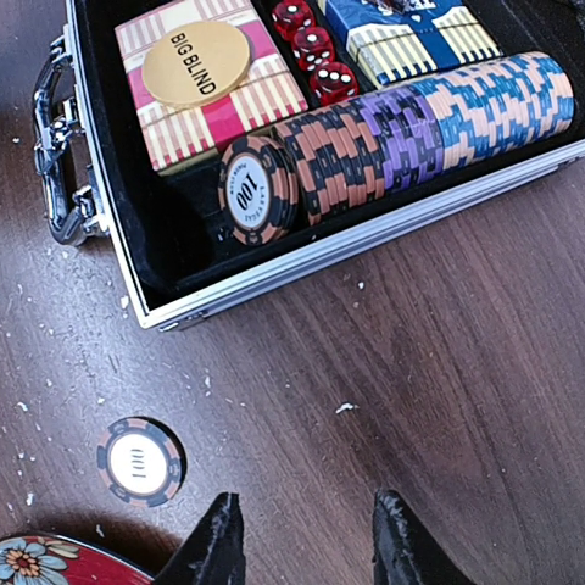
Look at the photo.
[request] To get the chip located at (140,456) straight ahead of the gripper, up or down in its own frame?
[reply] Shift down.
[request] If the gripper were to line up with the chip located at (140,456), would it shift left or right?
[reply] Pretty sure it's left.
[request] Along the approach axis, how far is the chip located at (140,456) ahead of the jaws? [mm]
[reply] 51 millimeters in the pointing direction.
